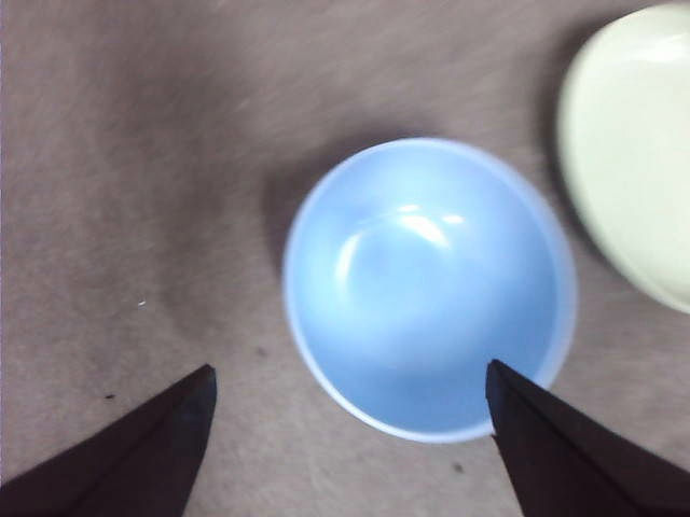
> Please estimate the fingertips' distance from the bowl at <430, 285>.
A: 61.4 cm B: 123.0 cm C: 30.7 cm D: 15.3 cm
D
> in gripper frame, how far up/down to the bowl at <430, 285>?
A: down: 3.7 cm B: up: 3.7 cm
A
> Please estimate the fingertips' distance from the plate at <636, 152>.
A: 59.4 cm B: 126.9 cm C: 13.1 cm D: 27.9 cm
D
